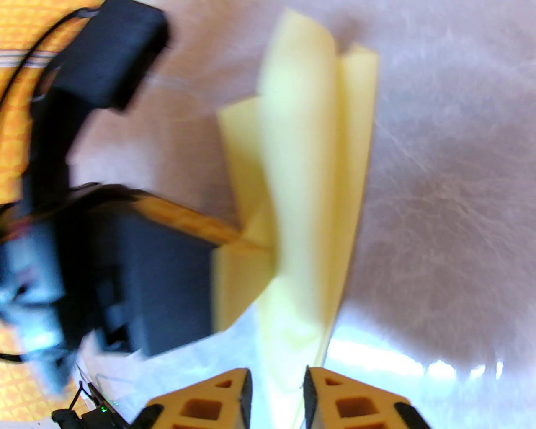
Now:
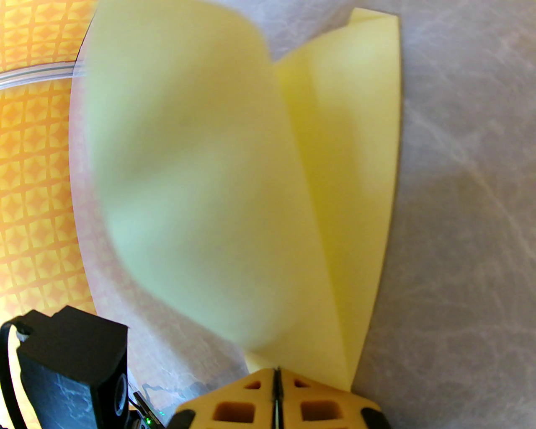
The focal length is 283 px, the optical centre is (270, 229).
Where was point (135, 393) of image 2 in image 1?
[89, 383]
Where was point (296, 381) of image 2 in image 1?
on the gripper
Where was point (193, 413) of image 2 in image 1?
on the gripper
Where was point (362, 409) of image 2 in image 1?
on the gripper
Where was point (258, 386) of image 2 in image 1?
on the gripper
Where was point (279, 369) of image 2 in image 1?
on the gripper
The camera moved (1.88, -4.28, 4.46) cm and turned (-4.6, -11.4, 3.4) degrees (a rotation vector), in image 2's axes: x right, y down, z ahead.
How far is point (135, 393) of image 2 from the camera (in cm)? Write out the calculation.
In image 1: (89, 383)
Lens distortion: too large to triangulate
Estimated depth ≈ 40.5 cm
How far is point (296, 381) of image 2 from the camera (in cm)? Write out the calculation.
In image 1: it moves with the camera, so can't triangulate
Estimated depth ≈ 7.7 cm
